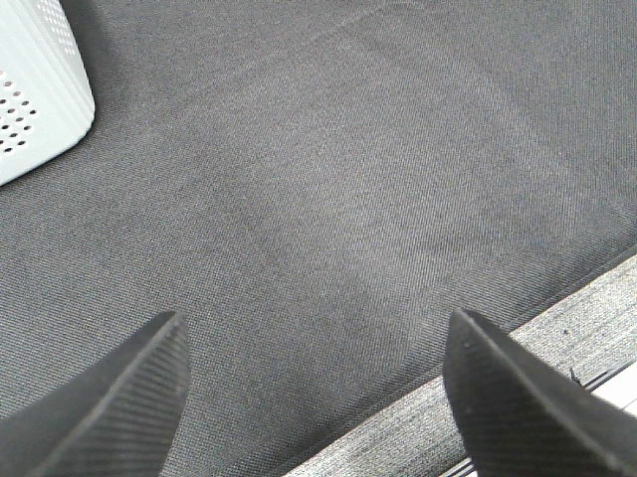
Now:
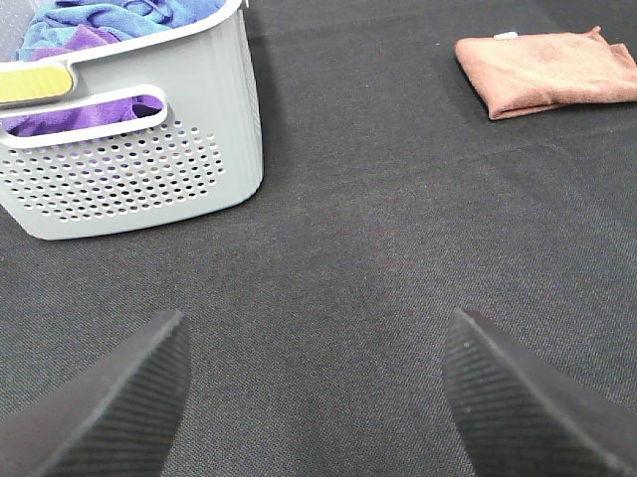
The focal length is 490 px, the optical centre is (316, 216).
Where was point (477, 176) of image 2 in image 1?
[338, 53]
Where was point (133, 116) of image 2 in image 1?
out of view
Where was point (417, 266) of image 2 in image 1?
[296, 171]
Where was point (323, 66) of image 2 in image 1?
out of view
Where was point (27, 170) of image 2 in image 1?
out of view
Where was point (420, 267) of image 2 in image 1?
[299, 171]
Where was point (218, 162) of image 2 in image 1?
[26, 103]
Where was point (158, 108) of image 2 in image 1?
out of view
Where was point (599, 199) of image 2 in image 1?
[462, 53]
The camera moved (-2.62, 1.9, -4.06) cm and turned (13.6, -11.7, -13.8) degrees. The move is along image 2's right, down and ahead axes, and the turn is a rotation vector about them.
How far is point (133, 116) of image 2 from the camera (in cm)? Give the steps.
Same point in image 1: out of view, so can't triangulate
Depth by eye ≈ 39.7 cm
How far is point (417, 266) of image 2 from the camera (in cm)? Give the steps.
Same point in image 1: (296, 171)
Lens distortion: small
Without the rotation = (296, 171) rotated by (-13.6, 11.7, 13.8) degrees = (394, 296)
Parallax in y = 296 − 266 = 30 px
Pixels from centre = 296 − 216 = 80 px
Depth = (focal length × move down − pixels from centre × move ahead) / parallax = (490 × 1.9 − 80 × (-4.06)) / 30 = (931 − (-324.8)) / 30 = 1255.8 / 30 = 41.9 cm
